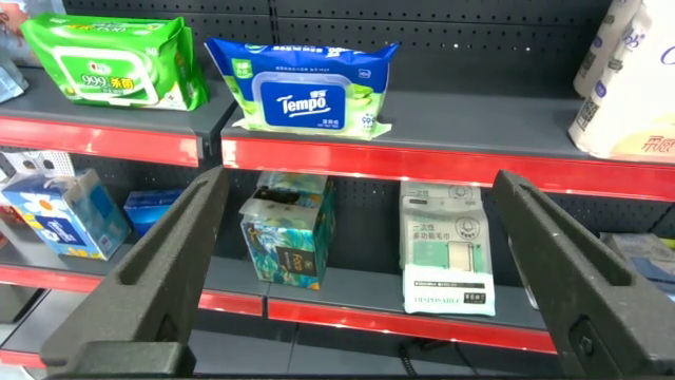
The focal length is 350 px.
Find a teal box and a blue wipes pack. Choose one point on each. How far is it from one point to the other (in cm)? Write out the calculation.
Teal box: at (64, 205), depth ≈ 65.1 cm
Blue wipes pack: at (308, 90), depth ≈ 37.9 cm
Gap in the image plane ≈ 50.3 cm
Depth gap = 65.1 − 37.9 = 27.2 cm
Distance = √(gap in the image plane² + depth gap²) = √(50.3² + 27.2²) = 57.2 cm
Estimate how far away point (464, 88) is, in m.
0.528
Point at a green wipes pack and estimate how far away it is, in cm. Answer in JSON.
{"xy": [118, 61], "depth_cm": 41.5}
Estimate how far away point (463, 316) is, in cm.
66.7
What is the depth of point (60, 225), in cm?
69.1
